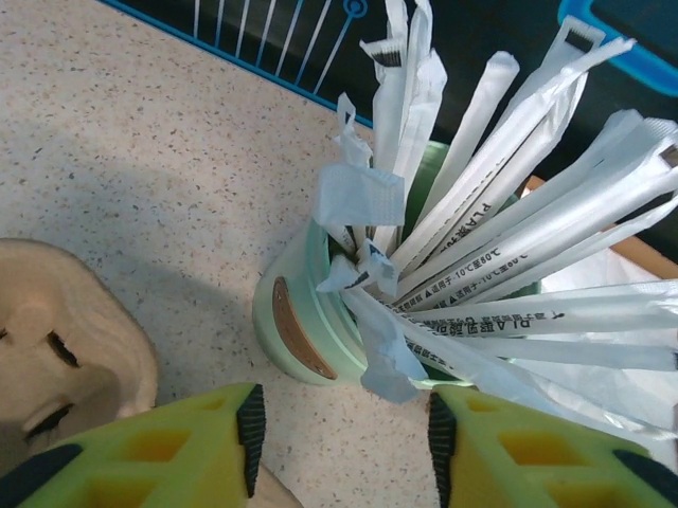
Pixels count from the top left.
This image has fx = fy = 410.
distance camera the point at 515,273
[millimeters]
180 millimeters

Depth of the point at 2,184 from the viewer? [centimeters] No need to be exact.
26 centimeters

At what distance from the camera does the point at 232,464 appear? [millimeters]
71 millimeters

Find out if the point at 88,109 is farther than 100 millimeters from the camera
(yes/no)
yes

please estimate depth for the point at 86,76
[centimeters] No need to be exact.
30 centimeters

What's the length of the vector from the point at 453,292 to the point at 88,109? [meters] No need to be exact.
0.28 meters

